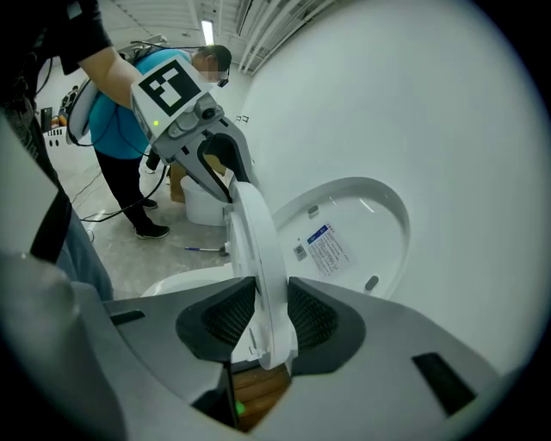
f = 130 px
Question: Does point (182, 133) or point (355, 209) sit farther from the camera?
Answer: point (355, 209)

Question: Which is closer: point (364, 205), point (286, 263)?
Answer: point (364, 205)

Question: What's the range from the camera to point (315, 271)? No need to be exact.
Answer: ~0.36 metres

